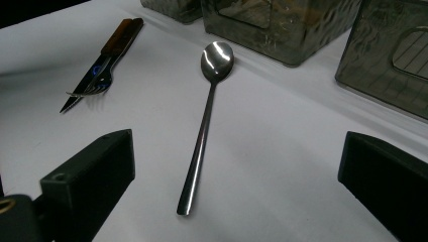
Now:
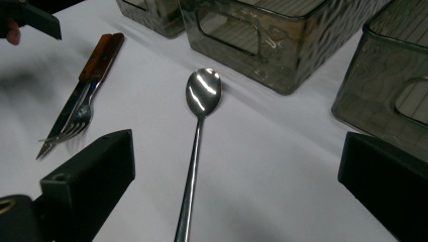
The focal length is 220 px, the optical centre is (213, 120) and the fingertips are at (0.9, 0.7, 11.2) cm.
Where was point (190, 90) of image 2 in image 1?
[205, 57]
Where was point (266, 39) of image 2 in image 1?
[277, 13]
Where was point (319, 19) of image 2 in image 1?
out of view
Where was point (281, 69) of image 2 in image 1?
[289, 40]
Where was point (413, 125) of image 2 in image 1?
[411, 79]
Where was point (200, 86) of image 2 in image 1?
[215, 53]
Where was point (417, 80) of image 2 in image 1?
[411, 31]
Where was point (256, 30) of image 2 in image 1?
[269, 4]
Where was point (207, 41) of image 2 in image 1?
[222, 23]
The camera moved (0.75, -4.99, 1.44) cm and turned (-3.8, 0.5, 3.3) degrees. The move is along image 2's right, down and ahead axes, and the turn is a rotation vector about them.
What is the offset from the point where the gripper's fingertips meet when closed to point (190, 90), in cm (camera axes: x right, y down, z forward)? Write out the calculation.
Match in image 1: (205, 57)
Lens distortion: small
With the camera's turn undone = (205, 57) rotated by (3.8, -0.5, -3.3) degrees = (199, 41)
Disparity in y = 41 - 90 = -49 px
Pixels from centre = 41 - 120 = -79 px
Depth = (focal length × move down - pixels from centre × move ahead) / disparity = (220 × (-4.99) - (-79) × 1.44) / (-49) = (-1097.8 - (-113.76)) / (-49) = -984.04 / (-49) = 20.1 cm
Right of the camera = (x - centre x) × depth / focal length = (190 - 213) × 20.1 / 220 = -2.1 cm
Down from the camera = (y - centre y) × depth / focal length = (90 - 120) × 20.1 / 220 = -2.7 cm
Offset = (right, down, depth) - fingertips = (-2.1, -2.7, 20.1) - (0.9, 0.7, 11.2) = (-3.0, -3.4, 8.9) cm
Between the fingers? no
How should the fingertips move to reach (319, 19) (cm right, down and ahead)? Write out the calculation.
Match in image 1: out of view, so can't triangulate
Estimated depth ≈ 16.5 cm
Right of the camera = (x - centre x) × depth / focal length = (319 - 213) × 16.5 / 220 = 8.0 cm
Down from the camera = (y - centre y) × depth / focal length = (19 - 120) × 16.5 / 220 = -7.6 cm
Offset = (right, down, depth) - fingertips = (8.0, -7.6, 16.5) - (0.9, 0.7, 11.2) = (7.1, -8.3, 5.3) cm
Between the fingers? no
